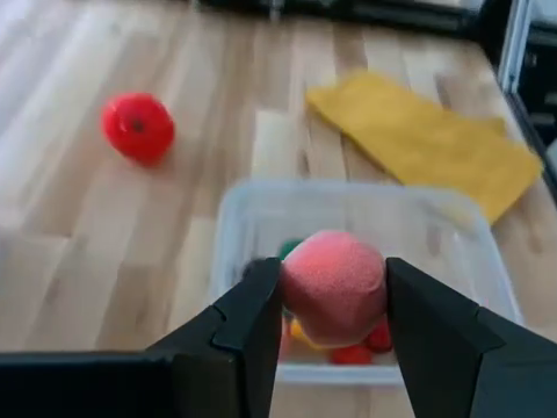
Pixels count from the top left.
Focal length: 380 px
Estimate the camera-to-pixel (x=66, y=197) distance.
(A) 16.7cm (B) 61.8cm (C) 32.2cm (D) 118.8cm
C
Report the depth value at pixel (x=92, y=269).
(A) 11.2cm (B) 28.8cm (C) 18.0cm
B
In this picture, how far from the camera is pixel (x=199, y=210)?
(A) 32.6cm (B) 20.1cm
A
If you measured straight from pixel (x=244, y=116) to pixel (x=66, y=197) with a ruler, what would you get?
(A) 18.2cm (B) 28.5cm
A
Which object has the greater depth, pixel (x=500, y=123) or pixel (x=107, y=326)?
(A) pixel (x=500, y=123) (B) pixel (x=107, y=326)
A
